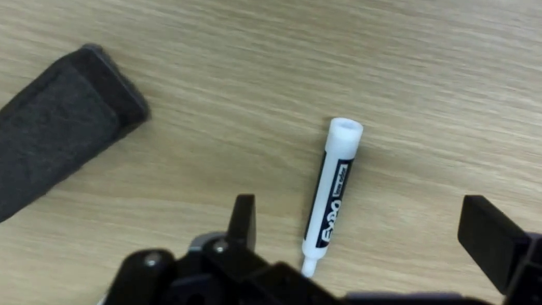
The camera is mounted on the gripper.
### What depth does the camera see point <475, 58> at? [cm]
19.8

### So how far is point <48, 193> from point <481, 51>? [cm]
28.2

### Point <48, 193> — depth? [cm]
26.5

